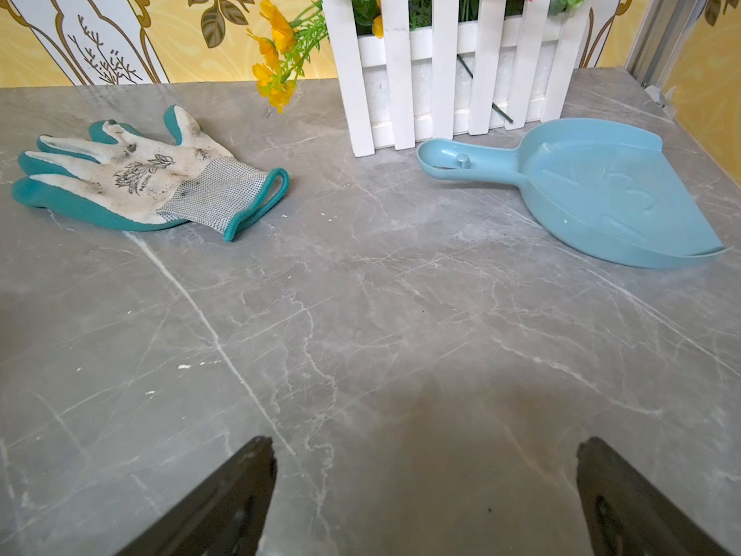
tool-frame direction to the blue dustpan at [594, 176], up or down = up
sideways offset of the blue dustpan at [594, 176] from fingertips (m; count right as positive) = 0.139
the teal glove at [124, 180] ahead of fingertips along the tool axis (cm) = 19.1
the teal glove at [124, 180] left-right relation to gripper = left
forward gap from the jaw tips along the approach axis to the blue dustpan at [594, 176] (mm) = 202
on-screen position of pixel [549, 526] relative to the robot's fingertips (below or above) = below
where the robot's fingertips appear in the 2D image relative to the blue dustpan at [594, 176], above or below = below
